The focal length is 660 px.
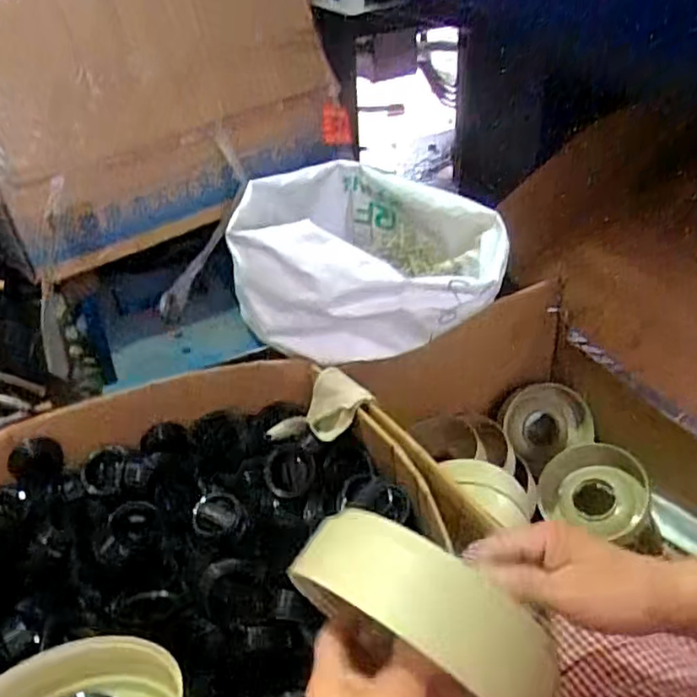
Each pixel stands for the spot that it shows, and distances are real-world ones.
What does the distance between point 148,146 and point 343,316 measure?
39.2 centimetres

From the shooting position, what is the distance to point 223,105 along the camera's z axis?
0.92m

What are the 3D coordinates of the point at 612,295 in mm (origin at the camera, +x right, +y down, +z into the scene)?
(436, -87, 1093)

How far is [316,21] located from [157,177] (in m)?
0.36

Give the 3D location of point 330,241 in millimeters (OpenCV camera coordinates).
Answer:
(-23, -136, 842)

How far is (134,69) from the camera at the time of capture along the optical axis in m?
0.90

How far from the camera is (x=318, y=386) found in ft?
2.96

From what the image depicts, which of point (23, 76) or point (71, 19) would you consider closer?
point (71, 19)

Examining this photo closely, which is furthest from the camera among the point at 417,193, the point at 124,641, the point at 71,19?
the point at 417,193

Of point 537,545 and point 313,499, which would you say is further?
point 313,499

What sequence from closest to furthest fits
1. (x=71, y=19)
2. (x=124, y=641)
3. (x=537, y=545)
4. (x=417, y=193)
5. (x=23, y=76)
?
(x=537, y=545) → (x=124, y=641) → (x=71, y=19) → (x=23, y=76) → (x=417, y=193)

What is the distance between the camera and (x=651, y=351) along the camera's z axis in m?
1.13

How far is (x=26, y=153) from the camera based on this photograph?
0.92 metres

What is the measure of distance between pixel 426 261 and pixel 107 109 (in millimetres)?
527

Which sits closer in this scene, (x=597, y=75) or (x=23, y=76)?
(x=23, y=76)

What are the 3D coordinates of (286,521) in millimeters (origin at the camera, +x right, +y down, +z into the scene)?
(-77, 215, 825)

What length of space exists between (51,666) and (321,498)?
372mm

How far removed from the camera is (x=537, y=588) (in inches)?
15.65

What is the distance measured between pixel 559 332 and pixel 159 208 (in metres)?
0.69

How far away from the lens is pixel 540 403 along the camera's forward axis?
44.83 inches

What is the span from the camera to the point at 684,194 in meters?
0.99

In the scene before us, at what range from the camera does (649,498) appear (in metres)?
1.04

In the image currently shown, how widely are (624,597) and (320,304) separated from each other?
0.58m
